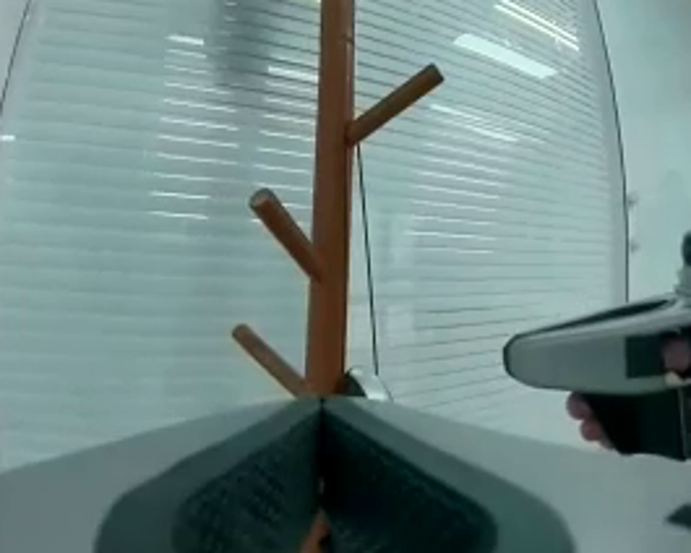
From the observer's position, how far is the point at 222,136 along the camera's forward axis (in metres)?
0.397

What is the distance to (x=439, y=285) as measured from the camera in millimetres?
534

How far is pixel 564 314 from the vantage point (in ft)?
2.154

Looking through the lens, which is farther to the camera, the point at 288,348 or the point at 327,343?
the point at 288,348

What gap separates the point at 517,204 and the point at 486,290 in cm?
14.9

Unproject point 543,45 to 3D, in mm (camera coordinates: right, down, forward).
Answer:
(385, -419, 622)

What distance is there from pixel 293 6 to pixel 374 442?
0.501 metres

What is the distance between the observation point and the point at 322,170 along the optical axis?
0.301 m

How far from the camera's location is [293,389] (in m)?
0.319

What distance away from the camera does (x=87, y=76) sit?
0.326 m

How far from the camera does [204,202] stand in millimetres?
396

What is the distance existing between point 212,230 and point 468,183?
0.361 metres

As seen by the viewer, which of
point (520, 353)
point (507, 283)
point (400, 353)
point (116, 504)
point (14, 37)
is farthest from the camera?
point (507, 283)

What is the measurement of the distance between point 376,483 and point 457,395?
508mm

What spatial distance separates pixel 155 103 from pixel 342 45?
0.214 m

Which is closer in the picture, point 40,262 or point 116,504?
point 116,504

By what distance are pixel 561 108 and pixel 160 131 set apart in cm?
68.1

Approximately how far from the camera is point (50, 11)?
29.6 centimetres

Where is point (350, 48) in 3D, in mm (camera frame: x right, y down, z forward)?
(7, -192, 297)

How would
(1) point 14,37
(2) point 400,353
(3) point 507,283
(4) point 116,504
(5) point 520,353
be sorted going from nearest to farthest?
(4) point 116,504
(5) point 520,353
(1) point 14,37
(2) point 400,353
(3) point 507,283

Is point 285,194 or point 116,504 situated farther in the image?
point 285,194

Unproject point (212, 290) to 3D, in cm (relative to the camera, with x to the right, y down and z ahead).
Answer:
(-14.1, 1.8, 40.8)

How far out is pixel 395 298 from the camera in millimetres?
505
